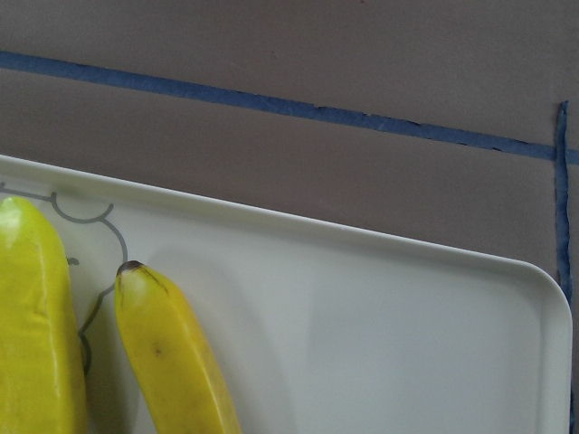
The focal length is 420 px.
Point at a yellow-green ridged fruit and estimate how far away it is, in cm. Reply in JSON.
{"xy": [182, 383], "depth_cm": 18.0}
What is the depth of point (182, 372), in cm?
18.1
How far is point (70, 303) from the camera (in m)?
0.200
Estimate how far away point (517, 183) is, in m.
0.265
